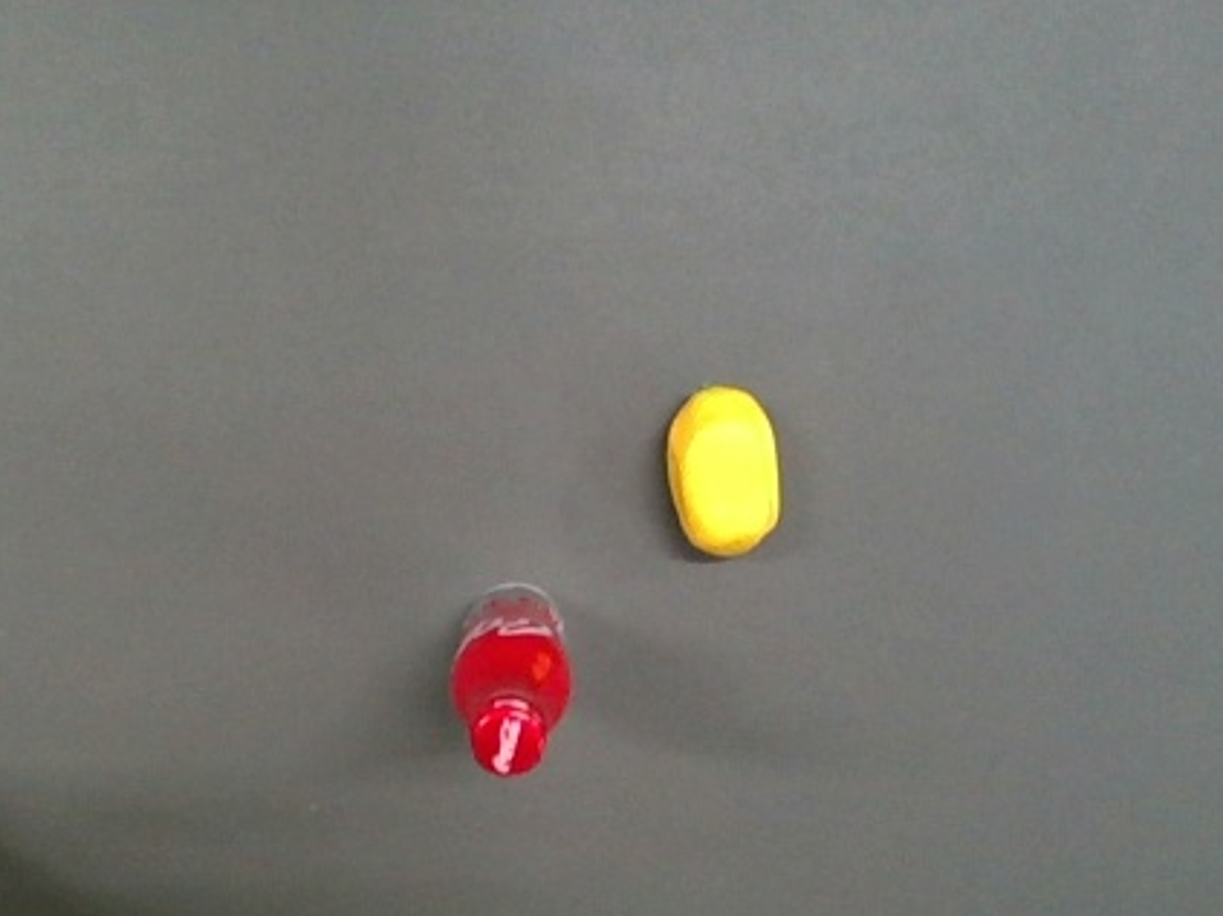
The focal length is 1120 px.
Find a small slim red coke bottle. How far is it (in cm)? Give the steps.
Pixel: (513, 680)
Edge pixels: (452, 680), (571, 680)
Span in pixels = 571 − 452 = 119 px
Actual span ≈ 4.9 cm
Depth = focal length × actual span ÷ span in pixels = 1120 × 4.9 ÷ 119 = 46.1 cm
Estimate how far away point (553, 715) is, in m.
0.459
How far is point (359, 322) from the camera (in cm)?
55.6
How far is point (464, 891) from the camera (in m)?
0.616
